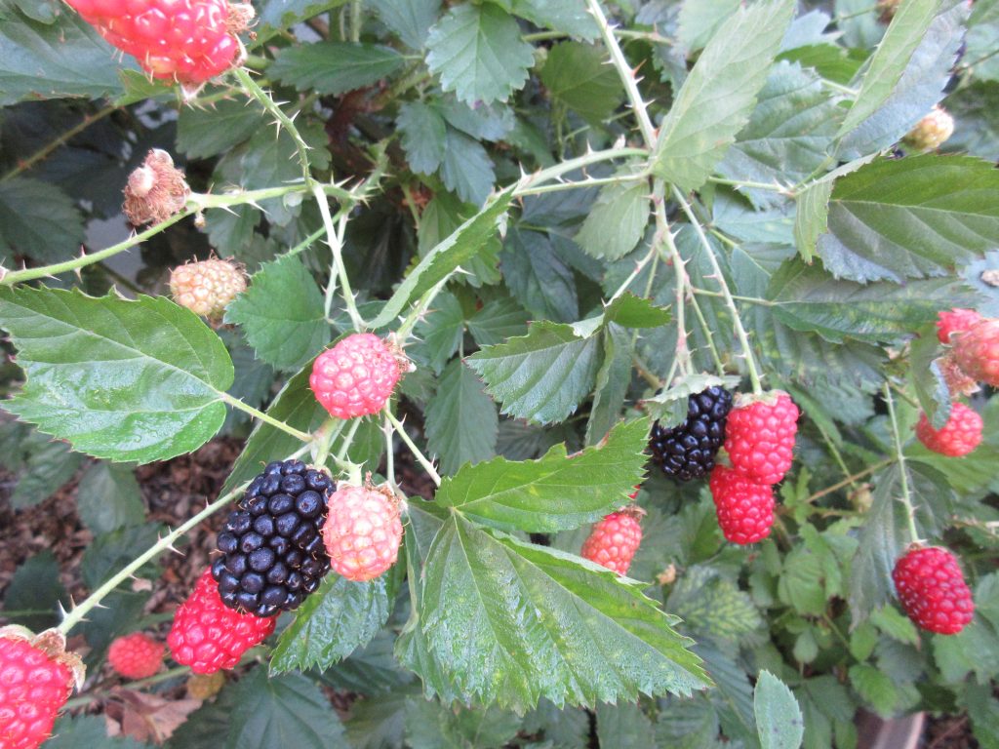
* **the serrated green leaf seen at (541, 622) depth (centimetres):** 14.9
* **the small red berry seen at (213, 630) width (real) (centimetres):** 1.9
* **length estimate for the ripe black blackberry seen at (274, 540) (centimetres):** 2.8
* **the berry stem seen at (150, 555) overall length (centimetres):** 5.3
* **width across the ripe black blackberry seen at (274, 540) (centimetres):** 1.9
